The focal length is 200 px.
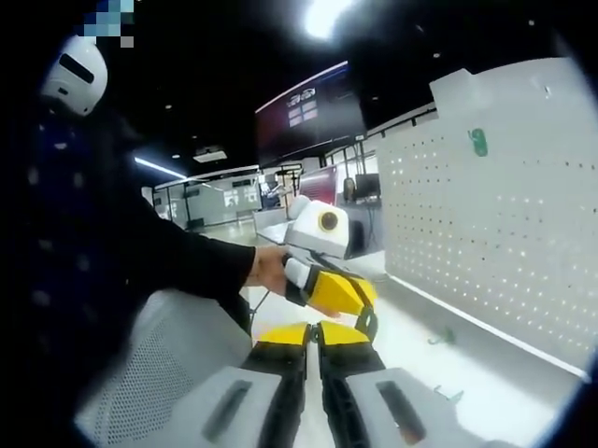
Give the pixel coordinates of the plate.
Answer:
(486,233)

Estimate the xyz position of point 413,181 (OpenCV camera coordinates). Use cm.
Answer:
(21.7, -10.1, 37.1)

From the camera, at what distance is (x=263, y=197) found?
5022 millimetres

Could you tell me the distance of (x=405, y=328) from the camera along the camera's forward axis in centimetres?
30.0

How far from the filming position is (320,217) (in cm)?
24.7

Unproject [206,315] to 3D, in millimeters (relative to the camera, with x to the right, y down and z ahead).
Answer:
(-160, 134, 253)

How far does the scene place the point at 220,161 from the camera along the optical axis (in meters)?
4.914

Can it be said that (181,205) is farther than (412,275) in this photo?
Yes

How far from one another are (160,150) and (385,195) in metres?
4.927

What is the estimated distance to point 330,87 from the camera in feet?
2.051

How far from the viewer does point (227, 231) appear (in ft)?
16.719

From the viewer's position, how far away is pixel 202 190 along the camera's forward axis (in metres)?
4.996

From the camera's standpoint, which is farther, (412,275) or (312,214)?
(412,275)

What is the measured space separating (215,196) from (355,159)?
400.7 cm

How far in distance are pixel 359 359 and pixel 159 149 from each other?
502.1cm

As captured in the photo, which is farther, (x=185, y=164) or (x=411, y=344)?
(x=185, y=164)

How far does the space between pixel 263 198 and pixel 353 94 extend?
466.6 centimetres

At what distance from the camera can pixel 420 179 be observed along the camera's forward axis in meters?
0.352

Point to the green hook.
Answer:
[478, 143]
